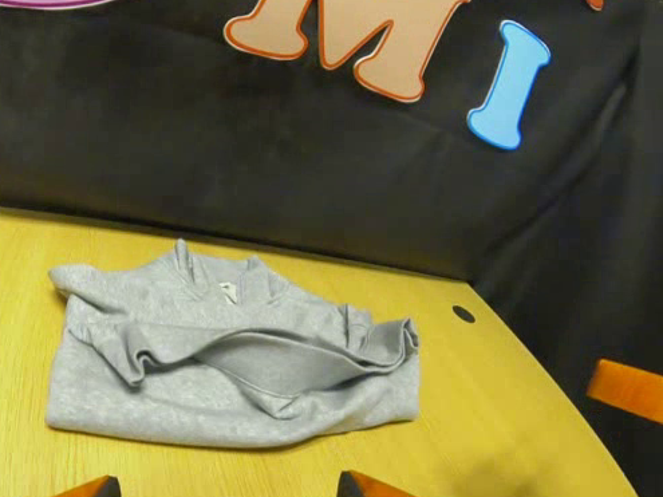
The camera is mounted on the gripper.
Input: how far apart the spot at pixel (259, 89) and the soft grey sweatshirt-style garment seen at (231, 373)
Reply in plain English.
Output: Estimated: 38.6 centimeters.
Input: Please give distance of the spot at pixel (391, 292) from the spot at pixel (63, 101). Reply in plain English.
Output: That's roughly 59.7 centimeters.
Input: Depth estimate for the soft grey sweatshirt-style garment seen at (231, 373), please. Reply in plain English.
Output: Estimated at 36.0 centimeters.
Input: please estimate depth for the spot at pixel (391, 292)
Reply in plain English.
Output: Its depth is about 73.4 centimeters.
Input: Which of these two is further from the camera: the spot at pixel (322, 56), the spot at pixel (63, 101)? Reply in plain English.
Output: My answer is the spot at pixel (322, 56).
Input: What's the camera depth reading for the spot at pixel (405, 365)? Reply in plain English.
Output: Its depth is about 47.6 centimeters.
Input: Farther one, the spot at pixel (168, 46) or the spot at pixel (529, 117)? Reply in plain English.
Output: I think the spot at pixel (529, 117).
